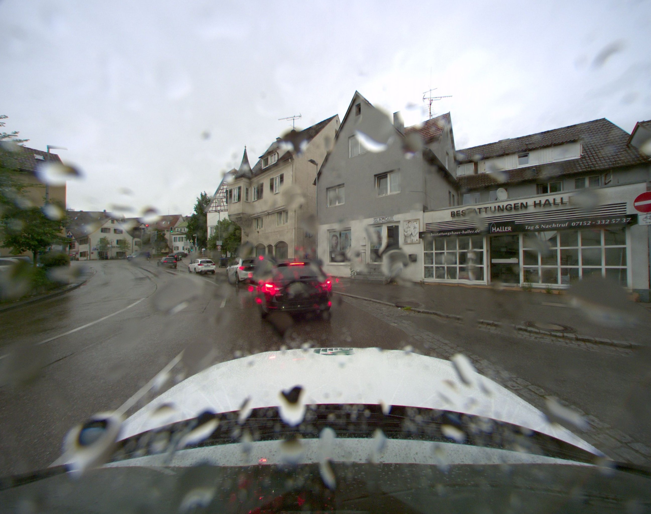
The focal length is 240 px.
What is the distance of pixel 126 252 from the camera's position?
6712 cm

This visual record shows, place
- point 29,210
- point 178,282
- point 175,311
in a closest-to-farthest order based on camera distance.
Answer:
point 175,311, point 29,210, point 178,282

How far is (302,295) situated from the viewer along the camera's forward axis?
18.1 feet

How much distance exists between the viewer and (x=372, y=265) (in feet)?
45.2

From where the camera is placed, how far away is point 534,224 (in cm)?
913

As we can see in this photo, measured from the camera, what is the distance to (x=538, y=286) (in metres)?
9.21

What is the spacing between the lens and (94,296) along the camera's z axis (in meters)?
10.7

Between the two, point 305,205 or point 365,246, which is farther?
point 305,205

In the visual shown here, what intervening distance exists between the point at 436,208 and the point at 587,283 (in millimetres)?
7339

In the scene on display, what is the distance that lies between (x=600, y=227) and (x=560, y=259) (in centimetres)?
145

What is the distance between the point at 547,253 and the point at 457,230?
3259 mm

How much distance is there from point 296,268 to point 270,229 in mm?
17601

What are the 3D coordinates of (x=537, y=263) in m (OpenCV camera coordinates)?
(7.94, 0.31, 9.31)

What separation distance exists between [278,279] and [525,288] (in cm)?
960

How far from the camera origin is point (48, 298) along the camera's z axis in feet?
34.1

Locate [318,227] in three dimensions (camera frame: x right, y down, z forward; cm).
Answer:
(-86, -202, 1752)

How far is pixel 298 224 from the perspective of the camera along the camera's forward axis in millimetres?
19561

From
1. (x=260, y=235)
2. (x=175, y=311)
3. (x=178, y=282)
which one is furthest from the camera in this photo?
(x=260, y=235)

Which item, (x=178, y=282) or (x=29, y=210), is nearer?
(x=29, y=210)

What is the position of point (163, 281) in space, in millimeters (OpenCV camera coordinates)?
(-11291, 1713, 16484)

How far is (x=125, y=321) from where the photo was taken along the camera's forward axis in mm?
6192

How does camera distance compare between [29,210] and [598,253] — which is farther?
[29,210]

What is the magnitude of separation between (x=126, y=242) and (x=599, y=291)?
88058mm
